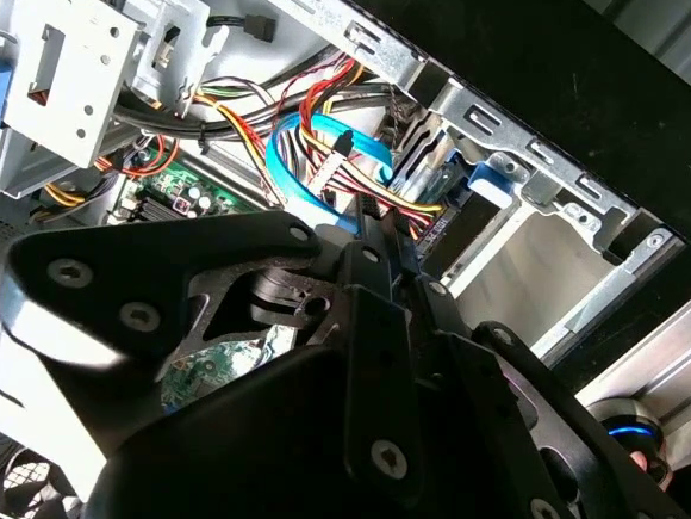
more distant: the surface at x=608, y=149 or the surface at x=635, y=315 ... The surface at x=635, y=315
the surface at x=464, y=113 to the surface at x=39, y=378 straight line ... 138 mm
d_depth(the surface at x=601, y=36, the surface at x=39, y=378) ... 69 mm
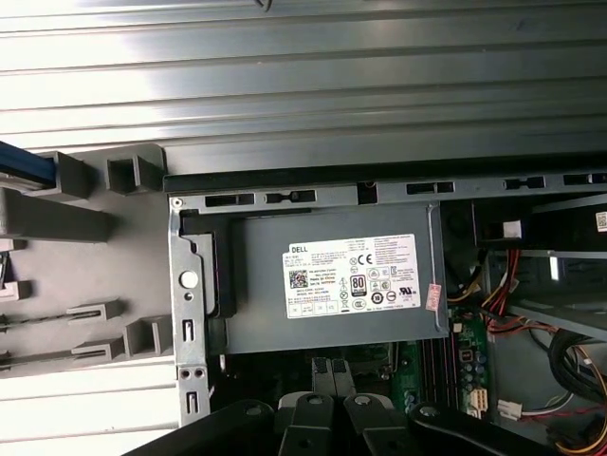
the surface at x=449, y=78 to the surface at x=242, y=66 straight line ... 212 mm
d_depth(the surface at x=140, y=84, the surface at x=405, y=427) ... 284 mm
